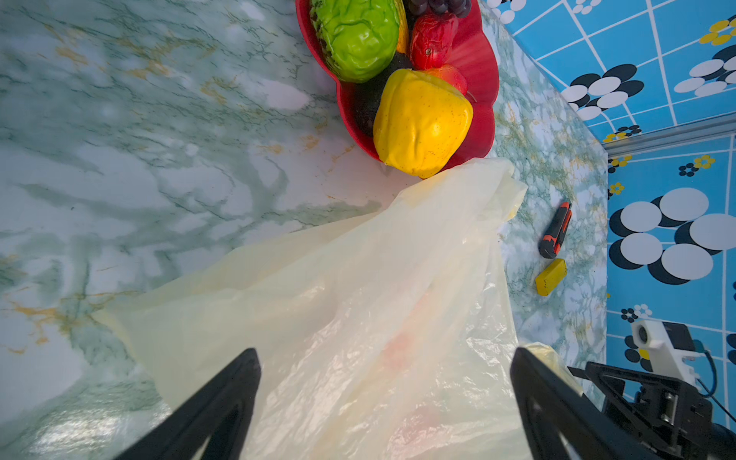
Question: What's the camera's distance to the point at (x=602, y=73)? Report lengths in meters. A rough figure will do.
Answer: 0.54 meters

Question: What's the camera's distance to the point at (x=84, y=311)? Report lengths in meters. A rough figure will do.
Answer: 0.15 meters

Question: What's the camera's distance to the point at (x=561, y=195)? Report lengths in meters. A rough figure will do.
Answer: 0.53 meters

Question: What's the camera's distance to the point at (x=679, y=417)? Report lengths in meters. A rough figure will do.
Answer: 0.25 meters

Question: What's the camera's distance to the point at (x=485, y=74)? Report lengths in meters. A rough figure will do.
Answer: 0.33 meters

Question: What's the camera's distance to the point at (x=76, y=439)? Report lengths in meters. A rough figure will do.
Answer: 0.15 meters

